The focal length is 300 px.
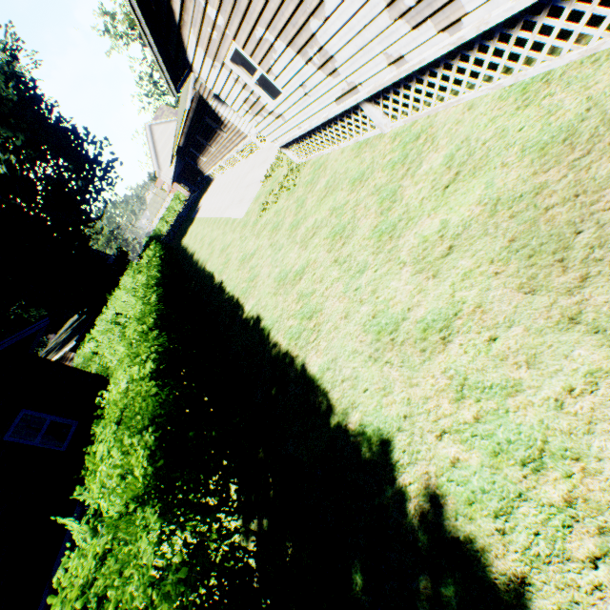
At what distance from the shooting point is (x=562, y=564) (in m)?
2.05

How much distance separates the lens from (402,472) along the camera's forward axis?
10.4 feet

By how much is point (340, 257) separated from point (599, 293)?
398cm

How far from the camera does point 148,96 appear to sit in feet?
197

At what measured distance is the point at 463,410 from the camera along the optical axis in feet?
9.77

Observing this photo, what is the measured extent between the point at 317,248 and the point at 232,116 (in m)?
15.0

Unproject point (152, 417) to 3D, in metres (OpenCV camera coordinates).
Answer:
(-2.16, 1.61, 4.34)

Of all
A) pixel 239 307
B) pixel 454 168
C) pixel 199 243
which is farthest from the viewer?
pixel 199 243

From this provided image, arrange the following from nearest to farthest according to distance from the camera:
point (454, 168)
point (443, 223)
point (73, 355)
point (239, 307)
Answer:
1. point (443, 223)
2. point (454, 168)
3. point (239, 307)
4. point (73, 355)

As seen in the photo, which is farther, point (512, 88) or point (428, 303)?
point (512, 88)

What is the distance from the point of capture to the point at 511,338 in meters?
2.94

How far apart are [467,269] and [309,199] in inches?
239

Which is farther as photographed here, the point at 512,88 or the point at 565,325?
the point at 512,88

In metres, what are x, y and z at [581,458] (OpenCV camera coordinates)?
(2.00, 1.11, 2.21)

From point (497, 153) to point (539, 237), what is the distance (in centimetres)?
168

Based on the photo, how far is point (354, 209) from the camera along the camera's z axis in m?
6.52

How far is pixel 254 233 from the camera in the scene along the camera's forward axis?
1161 centimetres

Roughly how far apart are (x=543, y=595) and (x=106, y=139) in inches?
1505

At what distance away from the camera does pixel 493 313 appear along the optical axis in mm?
3189

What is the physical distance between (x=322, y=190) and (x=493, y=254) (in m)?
5.77

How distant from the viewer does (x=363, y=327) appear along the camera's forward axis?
4.61 m

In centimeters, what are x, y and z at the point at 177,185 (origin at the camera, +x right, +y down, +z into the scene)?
(-2348, -2207, 5628)
